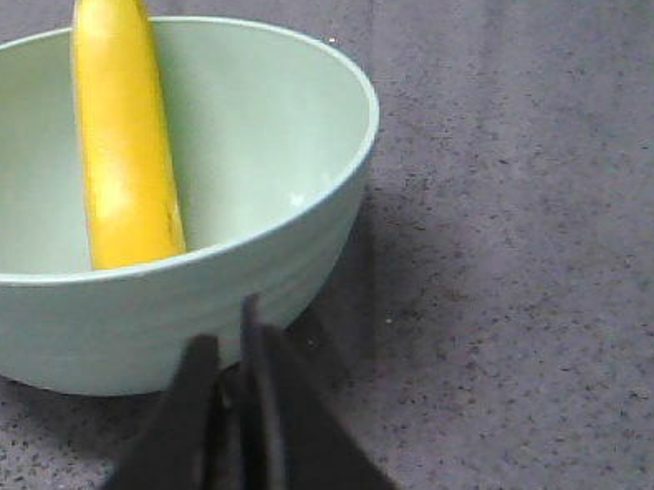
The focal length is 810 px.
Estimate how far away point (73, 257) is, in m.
0.375
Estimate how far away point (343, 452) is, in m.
0.081
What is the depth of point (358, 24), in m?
0.618
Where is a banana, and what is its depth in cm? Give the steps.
Position in the image: (125, 149)
Edges: (78, 121), (162, 109)
Size in the image = √((162 − 78)² + (121 − 109)²) = 85 px
Actual size ≈ 3.6 cm
Depth = focal length × actual size ÷ size in the image = 810 × 3.6 ÷ 85 = 34.3 cm
